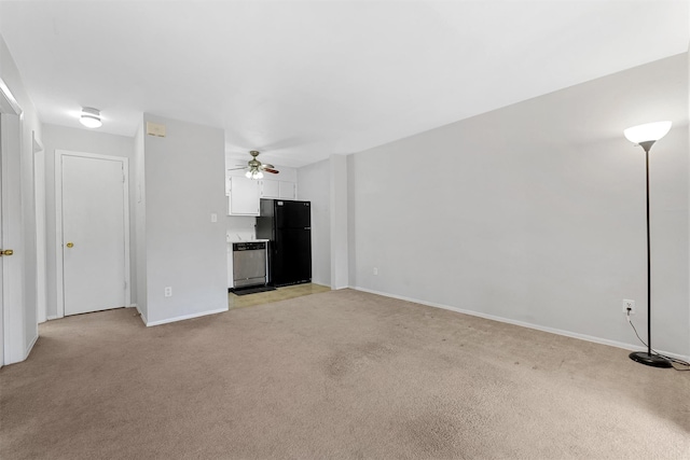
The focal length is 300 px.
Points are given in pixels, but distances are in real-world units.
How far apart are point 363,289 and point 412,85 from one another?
3.40 metres

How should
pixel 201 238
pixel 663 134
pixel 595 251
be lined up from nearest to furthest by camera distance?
1. pixel 663 134
2. pixel 595 251
3. pixel 201 238

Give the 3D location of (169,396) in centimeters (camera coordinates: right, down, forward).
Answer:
(-115, 110, 195)

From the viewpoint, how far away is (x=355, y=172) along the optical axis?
17.4ft

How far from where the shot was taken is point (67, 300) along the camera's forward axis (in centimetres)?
386

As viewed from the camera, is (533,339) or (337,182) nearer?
(533,339)

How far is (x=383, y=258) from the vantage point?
190 inches

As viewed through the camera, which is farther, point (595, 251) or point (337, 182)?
point (337, 182)

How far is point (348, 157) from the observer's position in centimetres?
544

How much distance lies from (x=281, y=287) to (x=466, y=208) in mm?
3652

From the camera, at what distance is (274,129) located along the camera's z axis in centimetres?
404

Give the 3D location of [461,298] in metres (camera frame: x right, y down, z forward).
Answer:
(1.49, 0.88, 3.79)

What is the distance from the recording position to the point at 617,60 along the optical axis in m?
2.45

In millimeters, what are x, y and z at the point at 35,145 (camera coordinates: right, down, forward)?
(-3573, -969, 3422)

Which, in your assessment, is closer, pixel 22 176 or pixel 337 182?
pixel 22 176

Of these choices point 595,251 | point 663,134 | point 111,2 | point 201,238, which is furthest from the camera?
point 201,238

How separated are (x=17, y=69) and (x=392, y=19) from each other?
310 cm

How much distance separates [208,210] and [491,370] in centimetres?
353

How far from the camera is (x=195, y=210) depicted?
3727mm

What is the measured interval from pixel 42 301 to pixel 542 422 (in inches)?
205

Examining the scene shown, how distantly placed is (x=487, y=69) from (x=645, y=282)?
2.26m

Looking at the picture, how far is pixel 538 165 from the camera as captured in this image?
10.2 ft

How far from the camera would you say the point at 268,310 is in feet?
13.1
